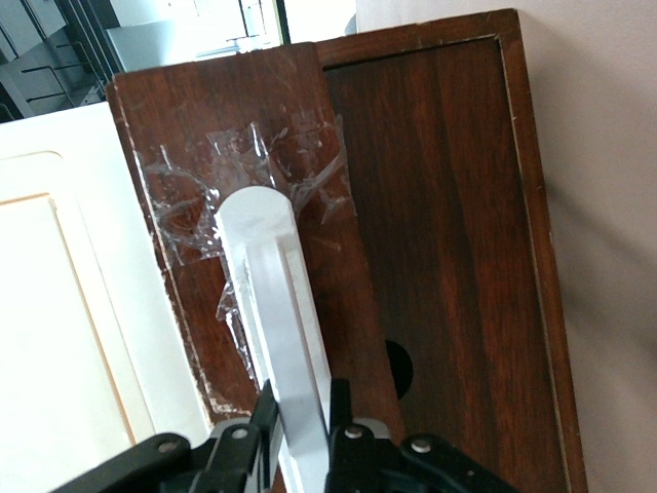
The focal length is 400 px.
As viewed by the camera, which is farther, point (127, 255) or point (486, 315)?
point (486, 315)

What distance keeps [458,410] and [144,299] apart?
0.620 ft

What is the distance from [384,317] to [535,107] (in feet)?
0.47

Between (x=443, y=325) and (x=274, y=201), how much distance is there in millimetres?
132

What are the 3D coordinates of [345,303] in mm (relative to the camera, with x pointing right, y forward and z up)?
(6, 172, -22)

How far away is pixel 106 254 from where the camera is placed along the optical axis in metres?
0.20

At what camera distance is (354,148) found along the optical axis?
206 mm

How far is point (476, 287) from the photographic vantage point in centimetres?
22.7

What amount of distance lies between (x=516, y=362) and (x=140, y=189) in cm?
22.3

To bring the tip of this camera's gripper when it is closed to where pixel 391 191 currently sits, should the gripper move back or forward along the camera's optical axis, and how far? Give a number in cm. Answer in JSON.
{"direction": "forward", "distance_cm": 4.8}

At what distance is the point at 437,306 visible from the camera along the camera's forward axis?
226mm

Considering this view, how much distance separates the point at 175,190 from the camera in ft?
0.50

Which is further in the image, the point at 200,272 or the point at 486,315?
the point at 486,315

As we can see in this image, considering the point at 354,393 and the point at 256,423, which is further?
the point at 354,393

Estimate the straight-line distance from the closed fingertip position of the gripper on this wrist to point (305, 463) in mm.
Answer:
37

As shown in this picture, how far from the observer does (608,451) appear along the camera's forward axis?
0.765ft

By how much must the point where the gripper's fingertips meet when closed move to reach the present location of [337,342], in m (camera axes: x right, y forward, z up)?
(0.015, 0.010, 0.013)

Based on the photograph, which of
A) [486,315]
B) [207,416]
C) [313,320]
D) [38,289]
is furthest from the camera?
[486,315]

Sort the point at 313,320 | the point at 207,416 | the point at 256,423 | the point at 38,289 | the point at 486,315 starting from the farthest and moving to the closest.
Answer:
the point at 486,315 → the point at 38,289 → the point at 207,416 → the point at 313,320 → the point at 256,423

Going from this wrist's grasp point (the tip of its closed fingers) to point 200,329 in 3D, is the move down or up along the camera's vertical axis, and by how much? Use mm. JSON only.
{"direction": "up", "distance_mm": 21}

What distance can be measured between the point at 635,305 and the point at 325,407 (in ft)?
0.50

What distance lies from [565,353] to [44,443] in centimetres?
29.7

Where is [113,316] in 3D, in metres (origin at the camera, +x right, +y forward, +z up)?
(-0.111, 0.201, -0.033)

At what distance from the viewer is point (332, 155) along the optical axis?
163 mm

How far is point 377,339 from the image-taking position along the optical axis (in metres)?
0.18

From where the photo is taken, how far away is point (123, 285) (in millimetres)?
199

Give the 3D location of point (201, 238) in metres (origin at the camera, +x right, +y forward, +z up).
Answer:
(-0.051, 0.157, 0.005)
